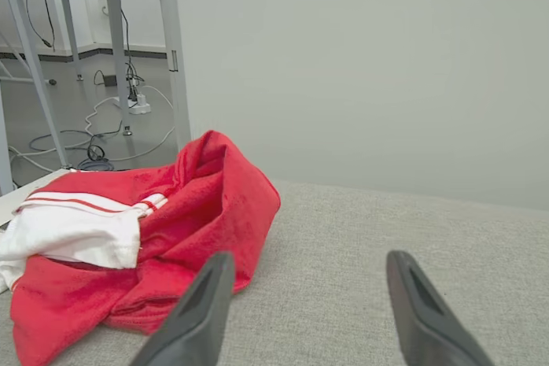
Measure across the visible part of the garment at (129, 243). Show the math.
Real span ≈ 19.1 cm
Endpoints: (11, 300), (266, 178)
Apparent span = sqrt((266 - 11)^2 + (300 - 178)^2) = 283 px
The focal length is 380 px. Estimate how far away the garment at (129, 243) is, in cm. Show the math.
Depth = focal length * real span / apparent span = 380 * 19.1 / 283 = 25.6 cm
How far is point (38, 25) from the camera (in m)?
2.335
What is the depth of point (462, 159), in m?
0.644
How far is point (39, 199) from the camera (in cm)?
30.8
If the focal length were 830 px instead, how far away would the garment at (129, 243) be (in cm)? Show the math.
Depth = focal length * real span / apparent span = 830 * 19.1 / 283 = 56.0 cm
